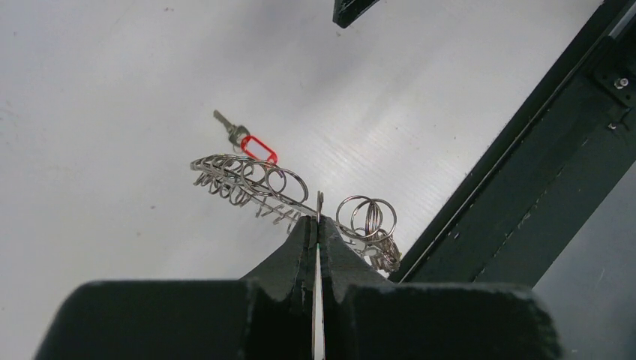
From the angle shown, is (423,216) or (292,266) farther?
(423,216)

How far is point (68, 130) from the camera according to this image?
38.1 centimetres

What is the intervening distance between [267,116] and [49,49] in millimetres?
268

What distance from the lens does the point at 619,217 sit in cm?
41.1

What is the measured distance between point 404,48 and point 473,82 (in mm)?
96

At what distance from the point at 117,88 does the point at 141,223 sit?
162mm

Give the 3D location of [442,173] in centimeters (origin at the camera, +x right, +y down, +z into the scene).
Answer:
(14.8, -1.1, 40.0)

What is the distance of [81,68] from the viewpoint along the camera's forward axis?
1.252 ft

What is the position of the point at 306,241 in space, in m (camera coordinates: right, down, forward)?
(-0.005, 0.019, 0.107)

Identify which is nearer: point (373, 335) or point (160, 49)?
point (373, 335)

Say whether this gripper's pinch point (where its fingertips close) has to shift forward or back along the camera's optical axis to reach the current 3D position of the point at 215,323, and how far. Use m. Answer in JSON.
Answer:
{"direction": "back", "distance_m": 0.118}

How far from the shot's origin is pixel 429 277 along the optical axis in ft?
1.310

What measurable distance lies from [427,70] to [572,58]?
19.2 centimetres

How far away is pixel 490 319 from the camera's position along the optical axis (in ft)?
0.102

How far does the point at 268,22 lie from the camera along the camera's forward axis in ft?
1.288

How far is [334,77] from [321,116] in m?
0.050

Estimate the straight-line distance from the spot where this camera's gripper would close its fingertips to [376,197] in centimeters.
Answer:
25.6

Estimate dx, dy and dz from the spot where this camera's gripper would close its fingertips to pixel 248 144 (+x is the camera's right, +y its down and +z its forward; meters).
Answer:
(-0.087, -0.064, 0.240)

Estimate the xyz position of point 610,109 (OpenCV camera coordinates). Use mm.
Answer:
(369, -92, 411)

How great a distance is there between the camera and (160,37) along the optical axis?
0.386 m

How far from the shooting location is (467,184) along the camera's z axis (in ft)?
1.323

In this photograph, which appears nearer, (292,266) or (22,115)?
(292,266)

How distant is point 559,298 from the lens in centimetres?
40.6

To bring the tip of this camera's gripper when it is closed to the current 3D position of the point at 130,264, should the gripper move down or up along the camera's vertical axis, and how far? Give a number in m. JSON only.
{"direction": "down", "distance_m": 0.079}

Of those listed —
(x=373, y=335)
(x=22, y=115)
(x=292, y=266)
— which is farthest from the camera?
(x=22, y=115)

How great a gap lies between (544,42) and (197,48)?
0.432m

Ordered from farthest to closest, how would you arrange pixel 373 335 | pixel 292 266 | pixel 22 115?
1. pixel 22 115
2. pixel 292 266
3. pixel 373 335
